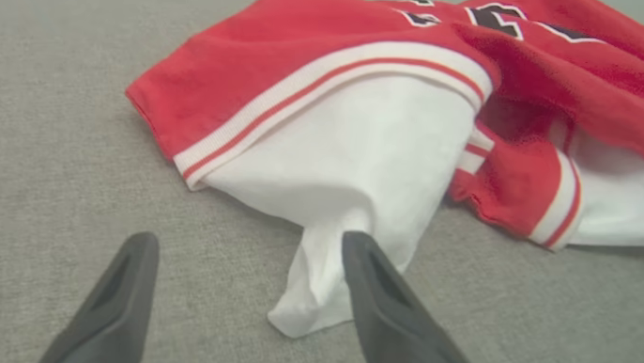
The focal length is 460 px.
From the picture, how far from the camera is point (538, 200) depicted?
0.208 m

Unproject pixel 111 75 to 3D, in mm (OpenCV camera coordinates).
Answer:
(-112, -57, 237)

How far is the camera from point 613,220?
8.72 inches

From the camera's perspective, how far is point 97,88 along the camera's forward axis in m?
0.225

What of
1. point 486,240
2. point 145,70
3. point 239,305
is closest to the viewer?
point 239,305

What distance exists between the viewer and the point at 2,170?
6.67 inches

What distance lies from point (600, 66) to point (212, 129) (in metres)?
0.217

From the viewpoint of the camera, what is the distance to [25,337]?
0.127m

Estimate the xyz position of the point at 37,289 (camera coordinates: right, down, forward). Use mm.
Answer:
(-93, 35, 138)

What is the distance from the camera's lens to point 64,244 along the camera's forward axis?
0.153 m

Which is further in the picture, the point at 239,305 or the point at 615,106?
the point at 615,106

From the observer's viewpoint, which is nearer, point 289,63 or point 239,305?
point 239,305

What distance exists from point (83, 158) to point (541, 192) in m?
0.195

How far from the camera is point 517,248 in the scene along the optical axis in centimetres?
21.0

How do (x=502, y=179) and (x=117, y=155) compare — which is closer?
(x=117, y=155)

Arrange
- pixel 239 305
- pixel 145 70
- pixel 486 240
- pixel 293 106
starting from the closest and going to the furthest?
pixel 239 305
pixel 293 106
pixel 486 240
pixel 145 70

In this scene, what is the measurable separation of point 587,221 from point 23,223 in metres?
0.234

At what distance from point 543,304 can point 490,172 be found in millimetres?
59

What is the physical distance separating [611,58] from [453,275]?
17.0 cm

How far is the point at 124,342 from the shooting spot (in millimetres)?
73

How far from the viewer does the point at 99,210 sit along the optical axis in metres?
0.167

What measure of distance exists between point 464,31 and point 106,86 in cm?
17.0

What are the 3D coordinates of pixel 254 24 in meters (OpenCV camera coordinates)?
(-0.031, -0.072, 0.216)
